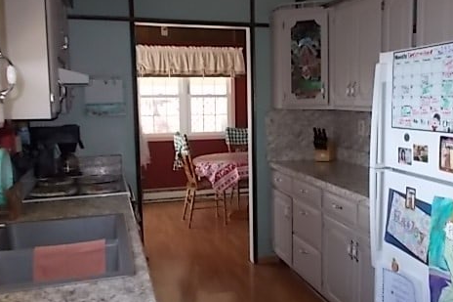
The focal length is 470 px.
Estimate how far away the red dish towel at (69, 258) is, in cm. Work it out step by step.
Endpoints: (32, 266), (105, 257)
Physical size ≈ 28.9 cm
Size in pixels = √((105 − 32)² + (266 − 257)²) = 74 px
Distance from the camera = focal length × physical size ÷ size in pixels = 470 × 28.9 ÷ 74 = 183.6 cm
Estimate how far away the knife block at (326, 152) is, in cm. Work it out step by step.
Endpoints: (314, 152), (334, 152)
Physical size ≈ 17.6 cm
Size in pixels = 334 − 314 = 20 px
Distance from the camera = focal length × physical size ÷ size in pixels = 470 × 17.6 ÷ 20 = 413.6 cm
